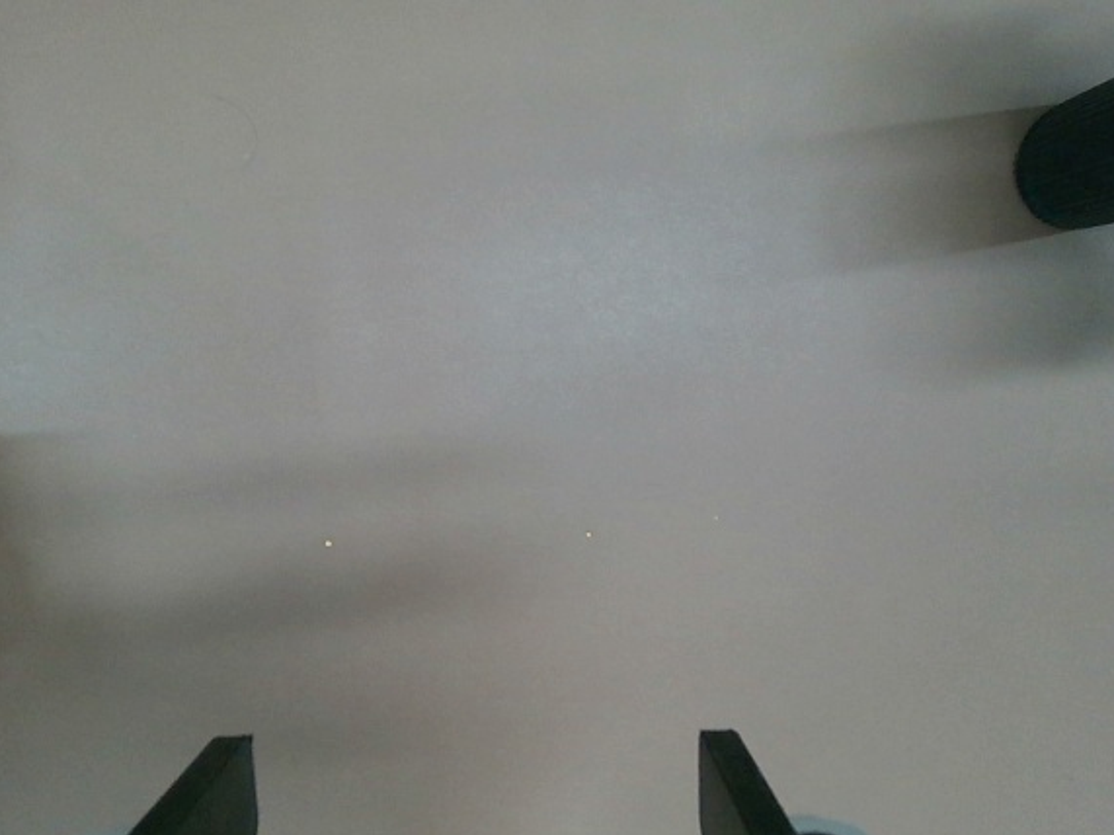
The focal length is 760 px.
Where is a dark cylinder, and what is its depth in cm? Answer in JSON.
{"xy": [1083, 151], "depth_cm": 50.1}
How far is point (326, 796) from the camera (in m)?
0.634
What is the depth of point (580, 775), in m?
0.636
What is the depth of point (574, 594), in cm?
61.3
